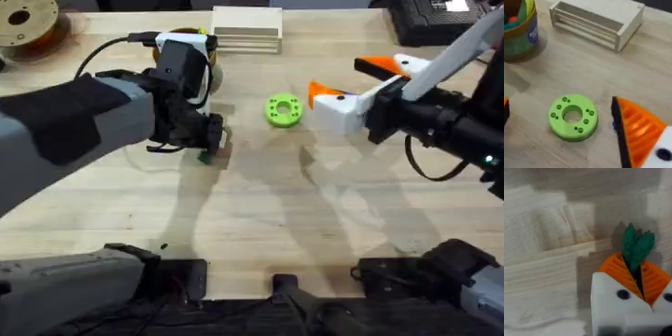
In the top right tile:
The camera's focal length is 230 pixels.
> Estimate the camera's range to the bucket seen at (505, 24).
17.7 inches
> The spot at pixel (578, 77) or the spot at pixel (546, 163): which one is nearer the camera?
the spot at pixel (546, 163)
> Which has more distance from the camera: the spot at pixel (558, 62) or the spot at pixel (575, 95)?
the spot at pixel (558, 62)
> am i right that the spot at pixel (597, 161) is further from camera than the spot at pixel (607, 106)
Write 1 for yes and 0 for no.
0
> Estimate how far from the lens the spot at pixel (542, 120) is.
16.9 inches
> What is the direct line distance between the bucket seen at (505, 24) and the spot at pixel (542, 120)?
8.1 inches
> If you stretched a string from the spot at pixel (607, 106) straight to the spot at pixel (546, 163), how long would it be?
6.1 inches
